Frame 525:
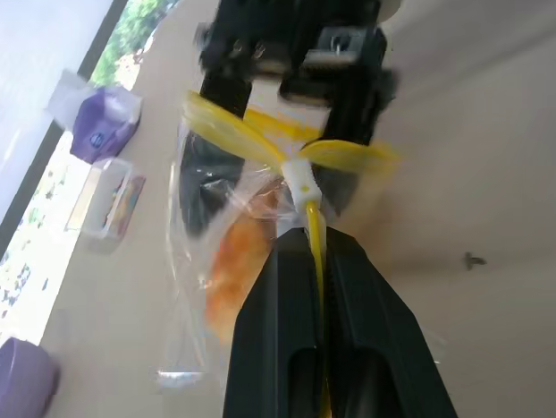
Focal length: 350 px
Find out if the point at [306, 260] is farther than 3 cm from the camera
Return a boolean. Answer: True
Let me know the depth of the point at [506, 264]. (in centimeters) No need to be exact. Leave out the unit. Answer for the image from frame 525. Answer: 12
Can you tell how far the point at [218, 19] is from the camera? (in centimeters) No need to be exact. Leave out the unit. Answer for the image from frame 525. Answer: 13
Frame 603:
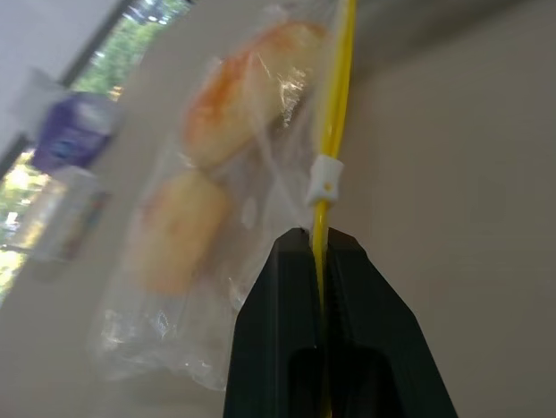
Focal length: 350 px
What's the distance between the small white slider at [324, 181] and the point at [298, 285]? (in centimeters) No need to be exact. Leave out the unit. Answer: 3
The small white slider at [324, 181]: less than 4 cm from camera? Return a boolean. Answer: False
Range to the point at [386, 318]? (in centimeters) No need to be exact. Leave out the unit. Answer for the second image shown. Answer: 6
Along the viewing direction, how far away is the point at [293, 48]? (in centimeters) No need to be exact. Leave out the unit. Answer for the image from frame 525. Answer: 12
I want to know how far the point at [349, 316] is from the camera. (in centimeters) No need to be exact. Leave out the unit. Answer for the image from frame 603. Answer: 6
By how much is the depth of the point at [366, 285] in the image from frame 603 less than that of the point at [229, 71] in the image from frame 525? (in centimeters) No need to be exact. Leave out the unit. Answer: 7
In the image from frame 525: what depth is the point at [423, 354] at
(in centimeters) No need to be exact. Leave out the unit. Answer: 6
